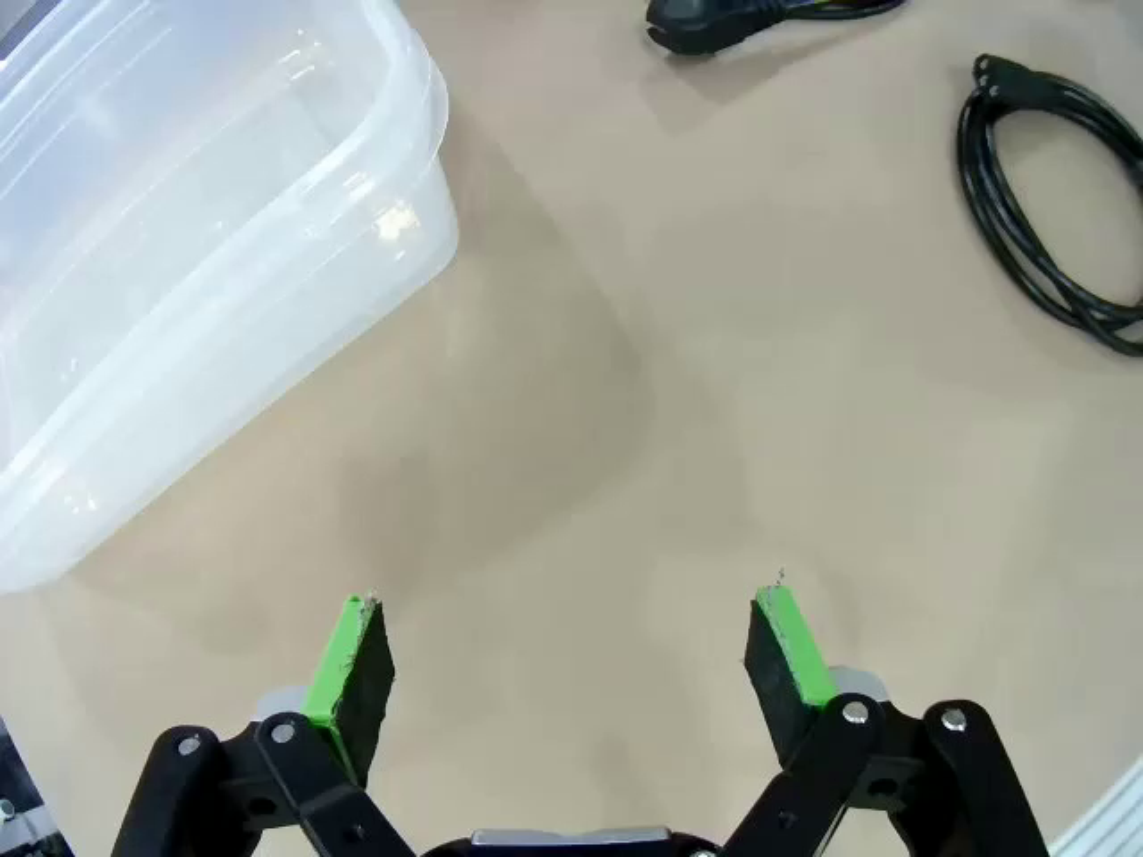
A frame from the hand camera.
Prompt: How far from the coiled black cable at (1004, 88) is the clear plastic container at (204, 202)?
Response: 38.5 centimeters.

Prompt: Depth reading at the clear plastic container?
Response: 26.9 centimeters.

